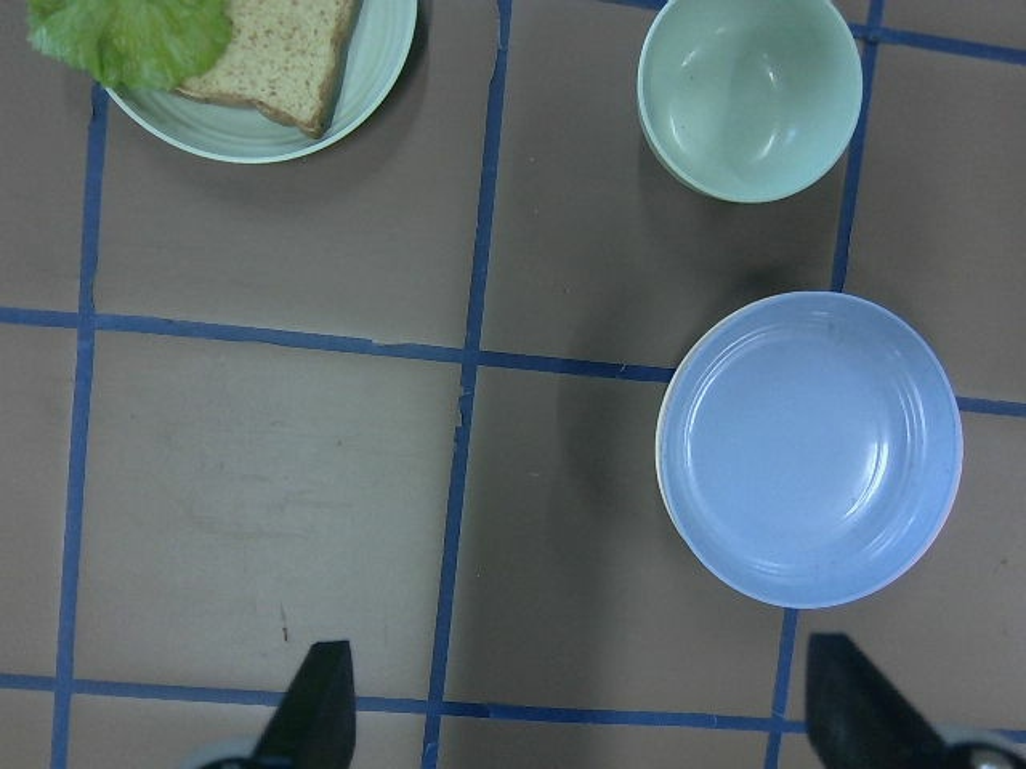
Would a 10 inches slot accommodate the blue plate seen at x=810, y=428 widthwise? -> yes
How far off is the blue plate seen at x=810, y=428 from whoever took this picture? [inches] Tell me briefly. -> Depth: 19.9 inches.
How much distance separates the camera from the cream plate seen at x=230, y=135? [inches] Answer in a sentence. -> I'd say 18.0 inches.
